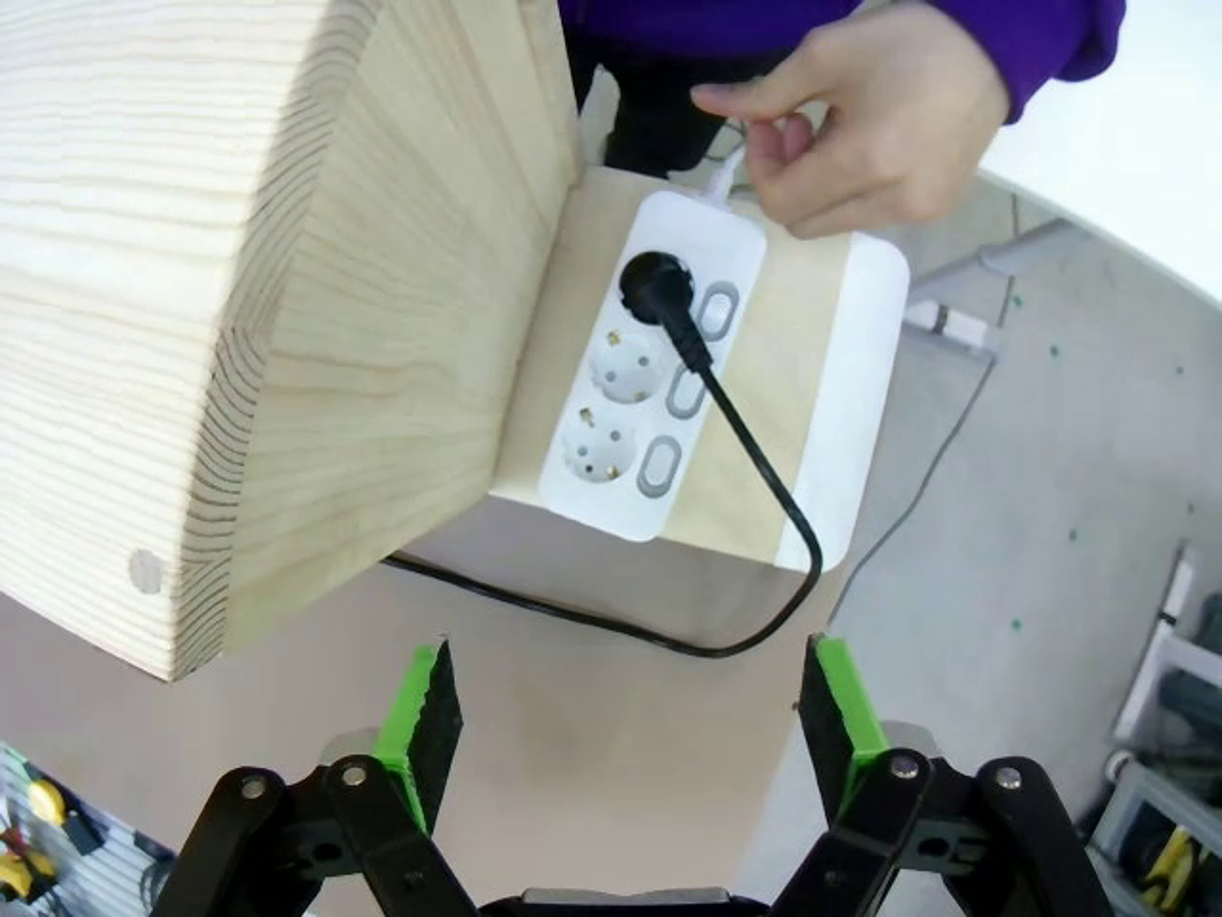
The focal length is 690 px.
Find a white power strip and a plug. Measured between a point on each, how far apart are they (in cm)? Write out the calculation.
White power strip: at (631, 421), depth ≈ 34.4 cm
Plug: at (655, 281), depth ≈ 31.5 cm
Gap in the image plane ≈ 6.4 cm
Depth gap = 34.4 - 31.5 = 2.9 cm
Total distance = √(gap in the image plane² + depth gap²) = √(6.4² + 2.9²) = 7.0 cm
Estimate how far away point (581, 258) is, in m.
0.380
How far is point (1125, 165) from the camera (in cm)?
42.4
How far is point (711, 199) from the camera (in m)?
0.341
